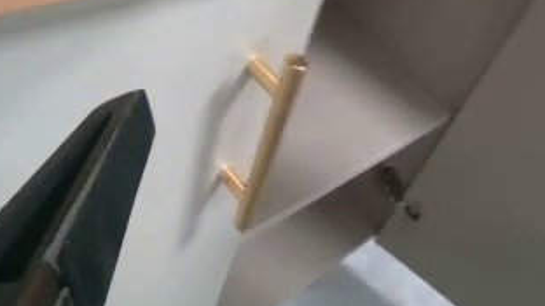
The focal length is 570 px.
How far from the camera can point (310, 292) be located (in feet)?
3.108

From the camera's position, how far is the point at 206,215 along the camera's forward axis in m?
0.391

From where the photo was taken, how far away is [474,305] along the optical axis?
84.5cm

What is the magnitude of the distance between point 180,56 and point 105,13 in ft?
0.169

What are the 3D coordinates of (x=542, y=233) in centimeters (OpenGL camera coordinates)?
(34.7, -10.4, -70.6)

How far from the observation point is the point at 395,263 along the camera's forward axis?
1.031 metres

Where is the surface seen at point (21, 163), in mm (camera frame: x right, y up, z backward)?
(-92, -4, -217)

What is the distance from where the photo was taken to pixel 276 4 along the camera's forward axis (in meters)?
0.268

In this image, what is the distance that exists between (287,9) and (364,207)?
681 mm

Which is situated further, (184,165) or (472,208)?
(472,208)

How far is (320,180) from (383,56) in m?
0.244

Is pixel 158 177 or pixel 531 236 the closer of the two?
pixel 158 177

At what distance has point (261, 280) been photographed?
83.7 cm

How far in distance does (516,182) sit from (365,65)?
249 millimetres

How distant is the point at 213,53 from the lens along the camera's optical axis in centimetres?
26.0

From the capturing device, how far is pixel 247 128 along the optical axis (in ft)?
1.120

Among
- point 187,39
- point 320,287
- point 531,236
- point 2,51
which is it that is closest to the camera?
point 2,51
